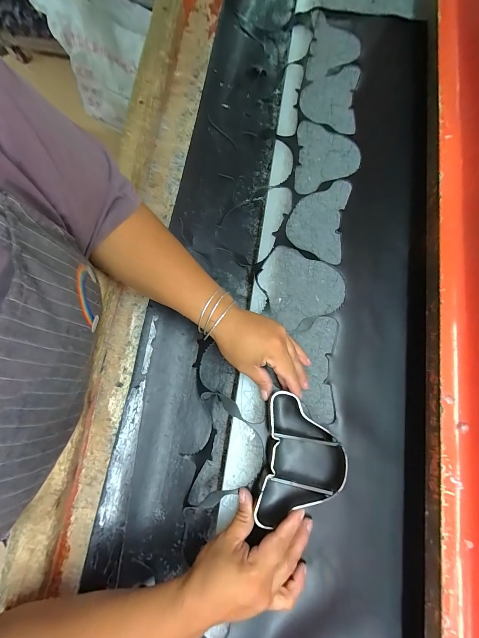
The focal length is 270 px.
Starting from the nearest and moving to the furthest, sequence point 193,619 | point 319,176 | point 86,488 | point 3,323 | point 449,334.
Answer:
point 3,323
point 193,619
point 449,334
point 86,488
point 319,176

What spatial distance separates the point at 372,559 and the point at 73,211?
1.629ft

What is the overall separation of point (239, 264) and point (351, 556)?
0.407 meters

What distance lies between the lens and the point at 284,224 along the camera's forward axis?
41.4 cm

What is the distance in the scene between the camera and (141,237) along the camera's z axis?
0.312 meters

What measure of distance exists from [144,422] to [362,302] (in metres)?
0.345

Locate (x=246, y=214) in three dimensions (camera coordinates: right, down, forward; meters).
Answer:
(0.011, -0.173, 0.454)

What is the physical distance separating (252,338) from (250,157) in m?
0.340

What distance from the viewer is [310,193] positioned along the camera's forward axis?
42.7 cm

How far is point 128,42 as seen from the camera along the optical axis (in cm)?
112.0

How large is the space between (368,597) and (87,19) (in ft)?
5.910

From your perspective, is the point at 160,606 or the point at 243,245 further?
the point at 243,245

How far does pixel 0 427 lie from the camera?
181mm

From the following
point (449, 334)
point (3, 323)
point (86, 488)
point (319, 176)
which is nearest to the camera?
point (3, 323)

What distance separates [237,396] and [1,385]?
25.0 cm

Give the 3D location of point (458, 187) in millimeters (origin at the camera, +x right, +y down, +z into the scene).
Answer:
(272, -164, 341)

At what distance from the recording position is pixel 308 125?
17.75 inches

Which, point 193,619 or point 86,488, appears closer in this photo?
point 193,619

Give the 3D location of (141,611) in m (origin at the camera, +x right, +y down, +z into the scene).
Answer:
(-0.093, 0.279, 0.262)

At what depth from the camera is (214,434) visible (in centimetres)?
37.3

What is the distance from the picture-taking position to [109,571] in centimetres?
32.9

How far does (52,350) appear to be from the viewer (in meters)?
0.198

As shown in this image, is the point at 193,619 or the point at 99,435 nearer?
the point at 193,619
